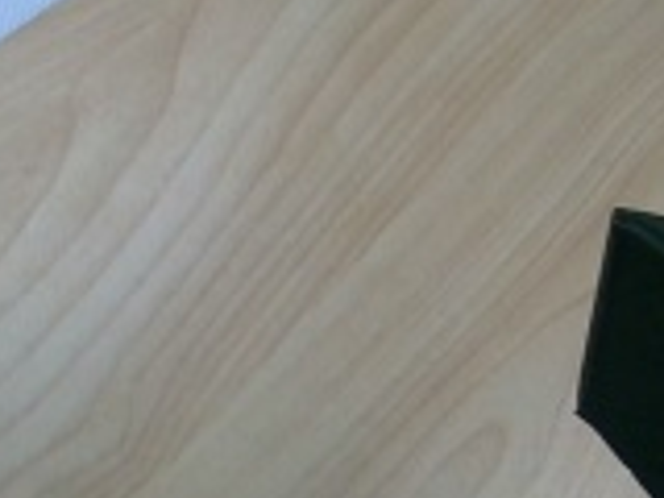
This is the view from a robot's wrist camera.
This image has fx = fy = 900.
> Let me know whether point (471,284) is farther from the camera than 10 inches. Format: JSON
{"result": false}
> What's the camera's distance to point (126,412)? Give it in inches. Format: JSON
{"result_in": 7.1}
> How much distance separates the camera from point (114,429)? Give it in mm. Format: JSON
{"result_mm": 179}
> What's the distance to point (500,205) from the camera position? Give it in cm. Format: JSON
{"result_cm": 23.3}
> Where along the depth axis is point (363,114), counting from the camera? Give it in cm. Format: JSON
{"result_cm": 24.1}
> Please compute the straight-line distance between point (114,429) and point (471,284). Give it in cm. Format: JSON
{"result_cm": 9.0}
